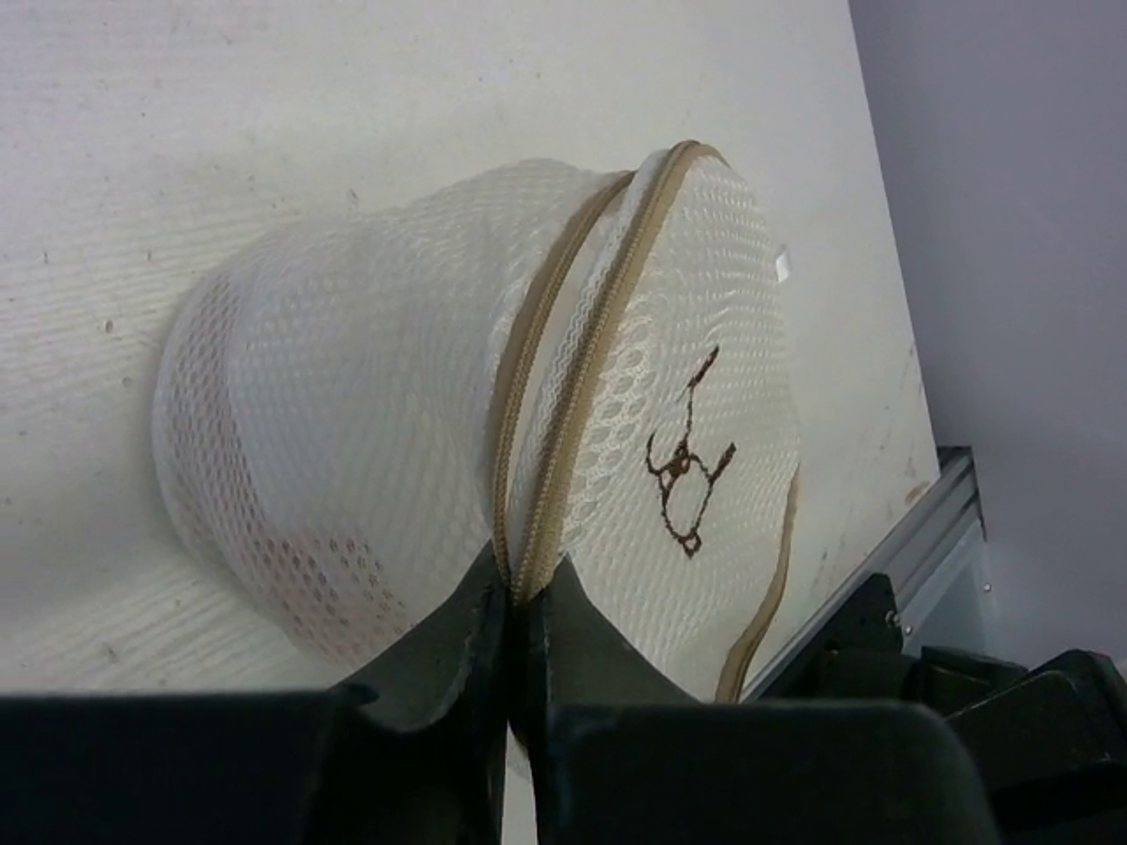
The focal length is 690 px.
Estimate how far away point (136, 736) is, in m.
0.032
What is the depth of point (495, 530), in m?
0.117
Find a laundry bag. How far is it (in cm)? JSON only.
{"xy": [530, 360], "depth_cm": 12.3}
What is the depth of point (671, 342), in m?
0.159
